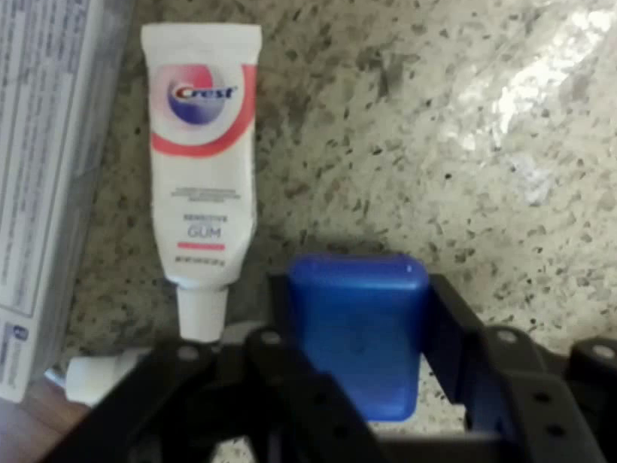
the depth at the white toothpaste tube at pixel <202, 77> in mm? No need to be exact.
170 mm.

